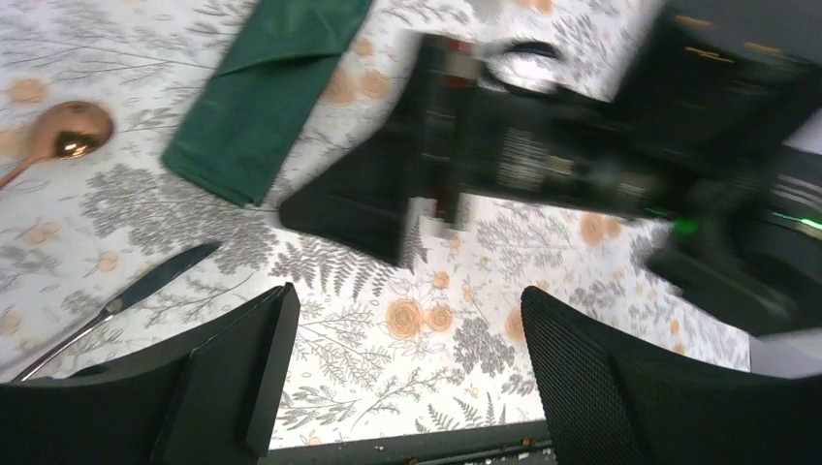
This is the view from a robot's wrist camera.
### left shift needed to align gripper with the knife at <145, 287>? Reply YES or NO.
YES

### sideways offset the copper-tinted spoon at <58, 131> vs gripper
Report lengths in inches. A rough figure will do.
Estimate: 10 in left.

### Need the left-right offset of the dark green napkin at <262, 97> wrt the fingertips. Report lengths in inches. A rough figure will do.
Around 5 in left.

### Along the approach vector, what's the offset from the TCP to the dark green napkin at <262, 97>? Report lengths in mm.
The dark green napkin at <262, 97> is 239 mm ahead.

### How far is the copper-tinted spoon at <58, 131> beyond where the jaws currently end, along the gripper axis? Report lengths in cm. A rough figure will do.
Close to 17 cm.

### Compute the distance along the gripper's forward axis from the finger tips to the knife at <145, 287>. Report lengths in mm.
Still 94 mm.

